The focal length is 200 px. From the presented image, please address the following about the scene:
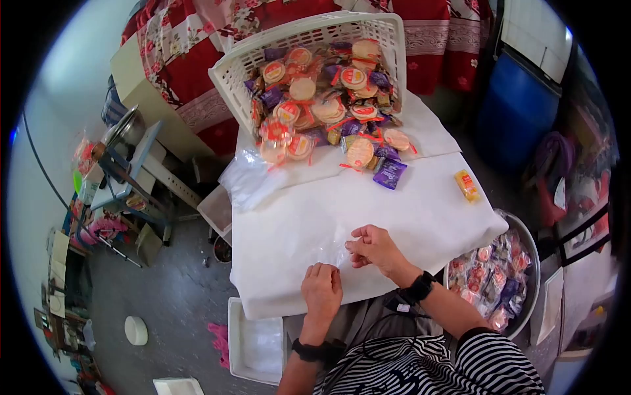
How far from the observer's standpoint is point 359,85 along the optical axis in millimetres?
480

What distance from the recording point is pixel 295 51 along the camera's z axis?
1.628 feet

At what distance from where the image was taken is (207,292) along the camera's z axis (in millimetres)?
914

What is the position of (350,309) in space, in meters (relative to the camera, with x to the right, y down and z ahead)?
(0.095, 0.267, 0.491)

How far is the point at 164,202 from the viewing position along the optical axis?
1.235 meters

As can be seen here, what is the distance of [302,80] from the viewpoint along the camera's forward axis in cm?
51.3

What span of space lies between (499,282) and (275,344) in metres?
0.990

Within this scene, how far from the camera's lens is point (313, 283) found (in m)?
0.345

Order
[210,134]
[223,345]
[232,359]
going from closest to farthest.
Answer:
[232,359] → [223,345] → [210,134]

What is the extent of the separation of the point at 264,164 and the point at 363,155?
29.0cm

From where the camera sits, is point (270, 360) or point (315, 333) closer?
point (315, 333)

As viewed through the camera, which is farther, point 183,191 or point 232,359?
point 183,191

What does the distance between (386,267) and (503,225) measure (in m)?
0.387

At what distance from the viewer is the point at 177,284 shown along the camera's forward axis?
0.942 meters

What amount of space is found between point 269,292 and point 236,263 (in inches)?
4.83

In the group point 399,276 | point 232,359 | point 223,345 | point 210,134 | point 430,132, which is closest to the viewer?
point 399,276

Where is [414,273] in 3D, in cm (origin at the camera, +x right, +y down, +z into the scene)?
(16.9, 10.8, 30.3)

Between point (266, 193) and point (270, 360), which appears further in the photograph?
point (270, 360)

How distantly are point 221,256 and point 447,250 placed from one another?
0.950 meters

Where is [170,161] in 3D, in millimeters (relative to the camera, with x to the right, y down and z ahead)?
(-691, -228, 762)

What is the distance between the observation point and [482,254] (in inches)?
25.62

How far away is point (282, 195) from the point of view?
20.69 inches

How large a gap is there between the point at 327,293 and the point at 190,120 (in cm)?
100.3
